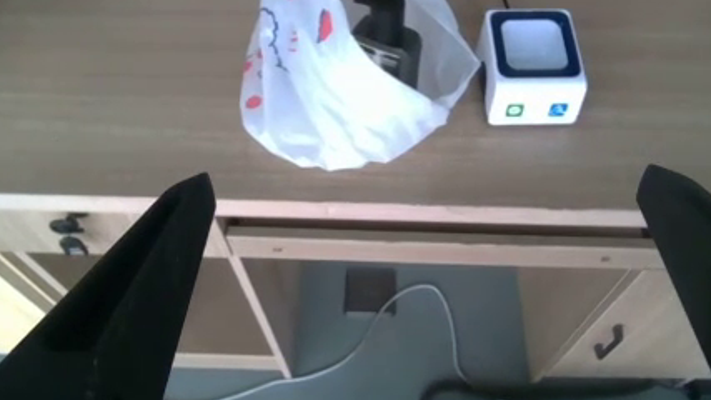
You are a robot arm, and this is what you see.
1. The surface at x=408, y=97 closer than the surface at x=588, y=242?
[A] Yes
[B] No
[A] Yes
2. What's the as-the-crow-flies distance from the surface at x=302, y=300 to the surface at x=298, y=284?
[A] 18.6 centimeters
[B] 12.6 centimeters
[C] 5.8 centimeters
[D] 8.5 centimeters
[C] 5.8 centimeters
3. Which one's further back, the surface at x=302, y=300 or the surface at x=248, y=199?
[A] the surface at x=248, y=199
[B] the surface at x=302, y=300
[B] the surface at x=302, y=300
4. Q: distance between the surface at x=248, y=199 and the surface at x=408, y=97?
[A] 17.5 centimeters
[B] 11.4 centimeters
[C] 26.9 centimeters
[A] 17.5 centimeters
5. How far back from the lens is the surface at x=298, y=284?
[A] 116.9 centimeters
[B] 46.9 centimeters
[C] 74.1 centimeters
[A] 116.9 centimeters
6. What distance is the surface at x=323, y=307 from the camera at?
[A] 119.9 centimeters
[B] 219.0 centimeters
[A] 119.9 centimeters
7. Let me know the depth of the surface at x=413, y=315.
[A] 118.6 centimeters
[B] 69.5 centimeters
[A] 118.6 centimeters
